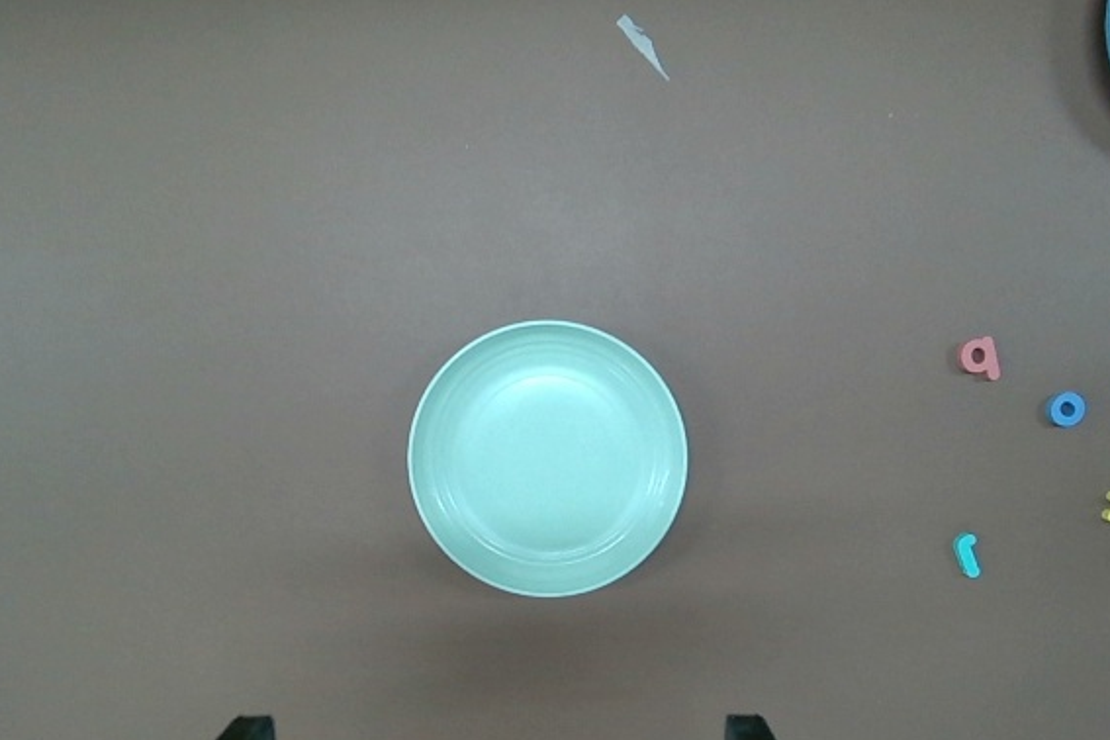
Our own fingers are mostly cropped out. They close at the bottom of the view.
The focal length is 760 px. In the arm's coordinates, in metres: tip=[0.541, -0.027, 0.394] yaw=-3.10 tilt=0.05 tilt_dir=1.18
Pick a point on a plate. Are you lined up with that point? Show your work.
Plate: pixel (547, 435)
Going straight down, the gripper lands at: (547, 459)
Error right in the picture ≈ 0.000 m
Error up in the picture ≈ 0.017 m
Picture right, in the arm's axes = (cos(yaw), sin(yaw)) = (cos(-3.10), sin(-3.10)) = (-0.999, -0.042)
Picture up, in the arm's axes = (-sin(yaw), cos(yaw)) = (0.042, -0.999)
Move = error right × picture right + error up × picture up = 0.000 × (-0.999, -0.042) + 0.017 × (0.042, -0.999) = (0.001, -0.017) m
Target = tip + move = (0.541, -0.027) + (0.001, -0.017) = (0.542, -0.044) m
Length of the move = √(0.001² + (-0.017)²) = 0.017 m
Lined up (within 0.02 m)? 0.017 < 0.02, so yes
